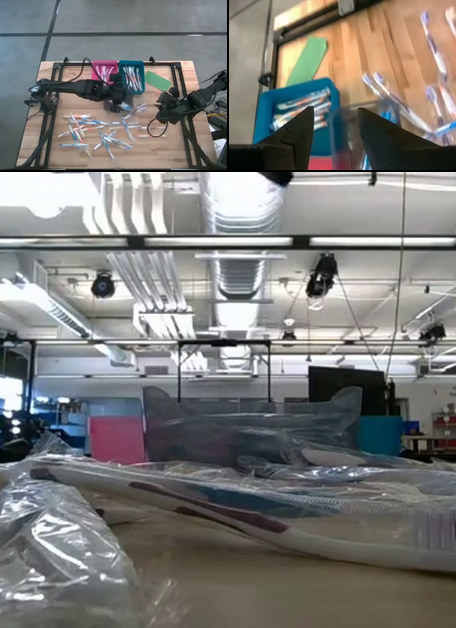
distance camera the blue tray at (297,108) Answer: around 461 millimetres
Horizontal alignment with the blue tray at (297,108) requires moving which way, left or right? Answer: left
